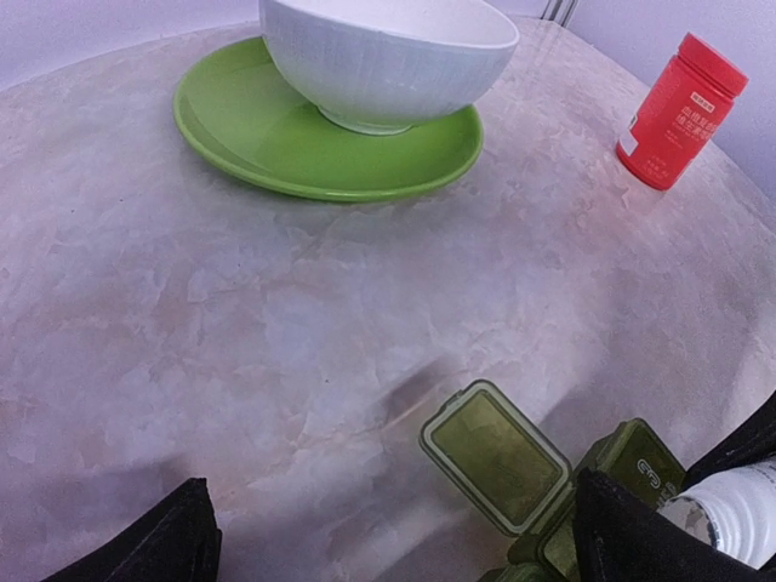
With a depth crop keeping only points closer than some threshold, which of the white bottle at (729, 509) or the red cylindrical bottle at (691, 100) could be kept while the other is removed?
The white bottle.
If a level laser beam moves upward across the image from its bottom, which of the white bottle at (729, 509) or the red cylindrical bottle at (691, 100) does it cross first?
The white bottle.
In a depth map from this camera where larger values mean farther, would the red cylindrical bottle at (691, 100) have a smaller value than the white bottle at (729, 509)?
No.
